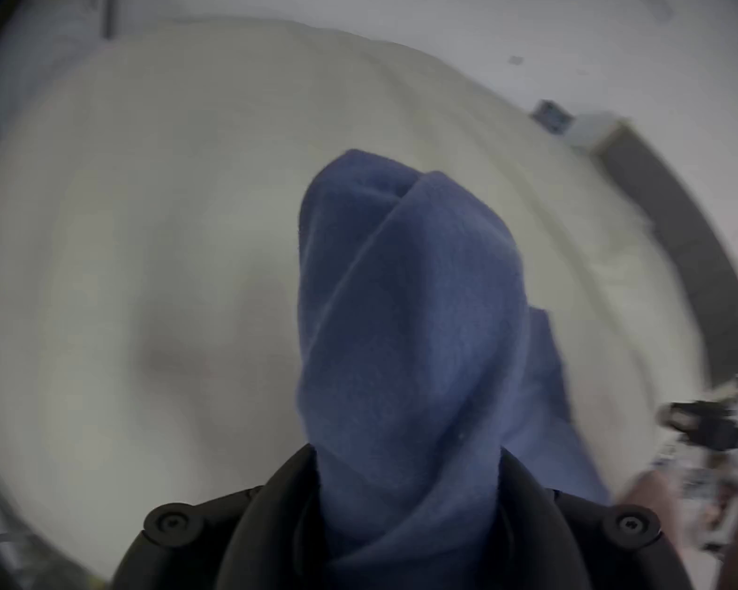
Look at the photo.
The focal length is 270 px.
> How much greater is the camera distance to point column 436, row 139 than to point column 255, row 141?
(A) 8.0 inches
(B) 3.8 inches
(B) 3.8 inches
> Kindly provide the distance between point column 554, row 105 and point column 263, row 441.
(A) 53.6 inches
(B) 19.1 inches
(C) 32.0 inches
(A) 53.6 inches
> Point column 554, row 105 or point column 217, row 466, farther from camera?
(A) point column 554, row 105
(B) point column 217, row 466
(A) point column 554, row 105
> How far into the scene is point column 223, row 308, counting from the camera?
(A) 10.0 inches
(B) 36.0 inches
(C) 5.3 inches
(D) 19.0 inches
(C) 5.3 inches
